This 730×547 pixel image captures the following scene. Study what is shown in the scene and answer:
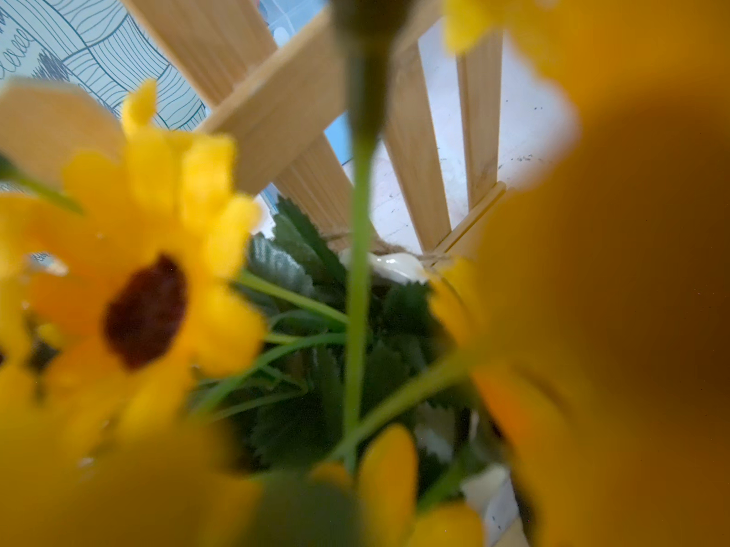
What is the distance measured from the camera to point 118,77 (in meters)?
0.355

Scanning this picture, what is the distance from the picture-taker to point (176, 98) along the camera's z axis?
0.403 m

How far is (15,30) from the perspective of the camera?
288 millimetres

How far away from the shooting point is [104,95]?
0.355 metres
